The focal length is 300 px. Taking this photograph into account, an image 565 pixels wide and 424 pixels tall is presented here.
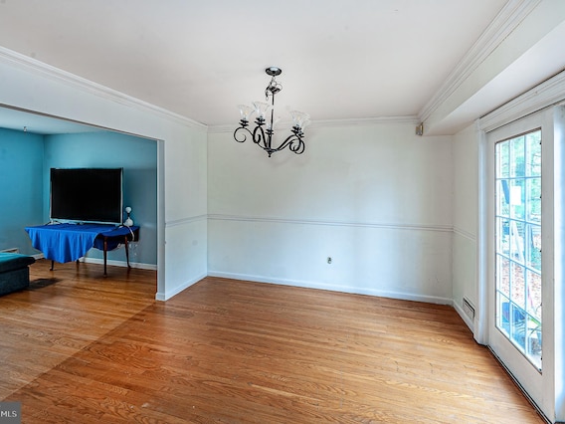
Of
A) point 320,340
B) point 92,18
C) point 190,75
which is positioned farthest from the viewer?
point 320,340

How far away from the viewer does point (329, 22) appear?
5.50 feet

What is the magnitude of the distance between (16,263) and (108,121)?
106 inches

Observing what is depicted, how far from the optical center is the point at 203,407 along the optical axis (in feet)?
6.41

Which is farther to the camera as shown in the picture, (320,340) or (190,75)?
(320,340)

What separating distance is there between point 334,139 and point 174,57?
100 inches

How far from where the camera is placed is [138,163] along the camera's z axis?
516 centimetres

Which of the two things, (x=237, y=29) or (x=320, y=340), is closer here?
(x=237, y=29)

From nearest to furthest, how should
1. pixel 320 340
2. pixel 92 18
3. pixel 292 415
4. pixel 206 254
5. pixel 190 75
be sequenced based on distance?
pixel 92 18
pixel 292 415
pixel 190 75
pixel 320 340
pixel 206 254

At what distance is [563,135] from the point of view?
1860 mm

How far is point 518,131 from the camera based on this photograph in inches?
89.9

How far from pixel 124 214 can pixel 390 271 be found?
177 inches

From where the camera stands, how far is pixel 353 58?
215cm

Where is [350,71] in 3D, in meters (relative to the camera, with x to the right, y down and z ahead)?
(0.54, -1.12, 2.39)

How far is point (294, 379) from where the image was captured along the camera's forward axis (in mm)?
2283

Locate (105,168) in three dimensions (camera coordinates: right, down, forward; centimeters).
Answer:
(-310, -76, 505)

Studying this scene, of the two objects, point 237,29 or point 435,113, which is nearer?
point 237,29

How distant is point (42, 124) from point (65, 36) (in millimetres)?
3883

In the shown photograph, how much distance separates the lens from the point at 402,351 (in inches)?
108

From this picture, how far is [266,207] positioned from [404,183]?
1.96 meters

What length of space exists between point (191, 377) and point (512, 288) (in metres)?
2.66

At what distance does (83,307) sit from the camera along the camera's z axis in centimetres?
349

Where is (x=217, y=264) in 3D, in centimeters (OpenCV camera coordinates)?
(-107, 85, 478)
